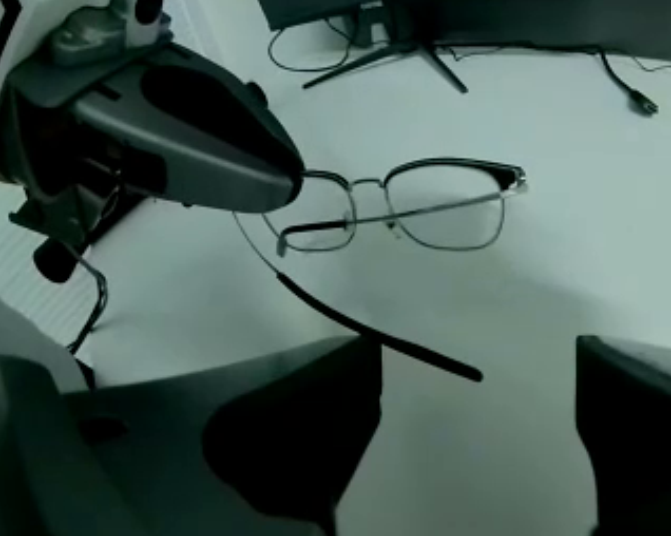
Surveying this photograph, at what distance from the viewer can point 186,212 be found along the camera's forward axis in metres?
0.390

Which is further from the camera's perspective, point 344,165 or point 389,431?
point 344,165

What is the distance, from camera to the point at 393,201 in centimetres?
23.8

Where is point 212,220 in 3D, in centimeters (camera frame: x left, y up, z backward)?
(12.6, 4.3, -34.4)

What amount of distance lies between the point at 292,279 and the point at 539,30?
43.1 cm

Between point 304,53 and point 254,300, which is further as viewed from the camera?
point 304,53

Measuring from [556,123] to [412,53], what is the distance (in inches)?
14.39

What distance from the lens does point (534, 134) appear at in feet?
0.693

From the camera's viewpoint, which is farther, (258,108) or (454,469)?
(258,108)

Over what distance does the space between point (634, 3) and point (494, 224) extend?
0.333 metres

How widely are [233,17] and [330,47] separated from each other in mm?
304

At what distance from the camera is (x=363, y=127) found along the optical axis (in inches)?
13.45

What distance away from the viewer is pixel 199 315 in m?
0.257

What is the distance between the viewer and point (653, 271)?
0.360ft

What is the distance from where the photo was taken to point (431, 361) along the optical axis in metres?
0.152

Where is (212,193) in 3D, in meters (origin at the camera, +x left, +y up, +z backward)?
(0.056, 0.031, -0.148)

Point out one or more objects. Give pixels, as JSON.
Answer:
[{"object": "glasses", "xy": [418, 201]}]

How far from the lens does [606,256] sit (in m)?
0.129
